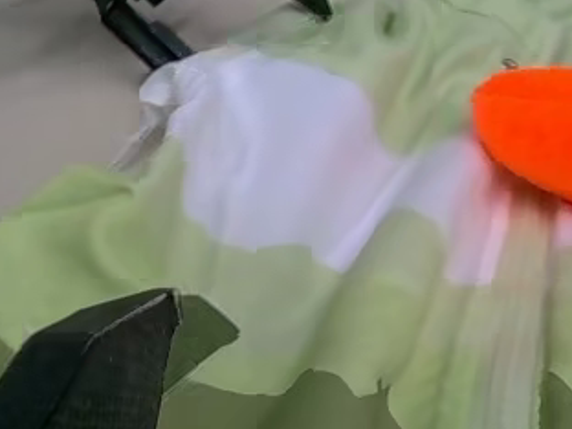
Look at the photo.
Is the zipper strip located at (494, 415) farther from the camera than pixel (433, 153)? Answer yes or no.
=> no
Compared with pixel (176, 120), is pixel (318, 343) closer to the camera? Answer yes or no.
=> yes
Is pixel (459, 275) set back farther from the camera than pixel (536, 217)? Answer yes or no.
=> no
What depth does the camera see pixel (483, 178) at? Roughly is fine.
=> 273 mm
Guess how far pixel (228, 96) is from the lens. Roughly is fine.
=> 273 mm
